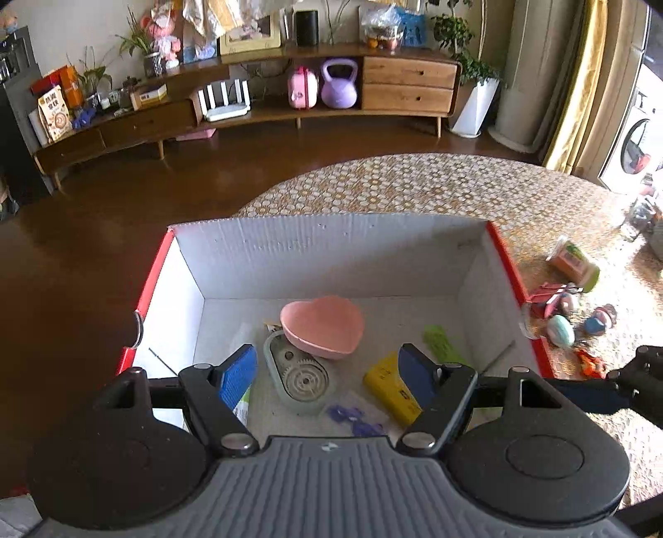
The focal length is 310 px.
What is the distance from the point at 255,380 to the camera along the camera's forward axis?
25.9cm

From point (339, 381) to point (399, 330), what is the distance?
0.08 meters

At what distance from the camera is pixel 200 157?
146.6cm

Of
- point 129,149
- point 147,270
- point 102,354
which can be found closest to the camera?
point 102,354

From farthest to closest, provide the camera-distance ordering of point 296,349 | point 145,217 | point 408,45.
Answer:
point 408,45, point 145,217, point 296,349

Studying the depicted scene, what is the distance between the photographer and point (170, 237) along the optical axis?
0.23 meters

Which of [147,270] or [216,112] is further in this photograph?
[216,112]

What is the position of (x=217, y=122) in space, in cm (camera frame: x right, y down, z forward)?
(-56.7, -78.5, 138.2)

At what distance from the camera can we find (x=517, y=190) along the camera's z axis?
45.1 cm

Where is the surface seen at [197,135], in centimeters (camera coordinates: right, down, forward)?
(-76.4, -81.2, 156.1)

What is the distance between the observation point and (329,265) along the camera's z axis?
27.9cm

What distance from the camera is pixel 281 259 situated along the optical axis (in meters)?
0.27

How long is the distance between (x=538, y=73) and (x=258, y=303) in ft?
6.03

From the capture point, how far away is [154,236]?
1130 millimetres

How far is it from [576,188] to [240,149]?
4.877 ft

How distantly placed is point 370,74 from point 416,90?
0.831 feet

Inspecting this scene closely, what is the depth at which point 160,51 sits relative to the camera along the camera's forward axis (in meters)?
1.13

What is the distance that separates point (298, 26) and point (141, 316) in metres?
1.66

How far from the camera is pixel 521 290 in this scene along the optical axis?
0.19 m

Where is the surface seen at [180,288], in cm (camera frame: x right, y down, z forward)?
(-13.2, 1.1, 25.4)

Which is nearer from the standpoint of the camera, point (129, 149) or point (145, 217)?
point (145, 217)

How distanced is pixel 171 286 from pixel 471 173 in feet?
1.59
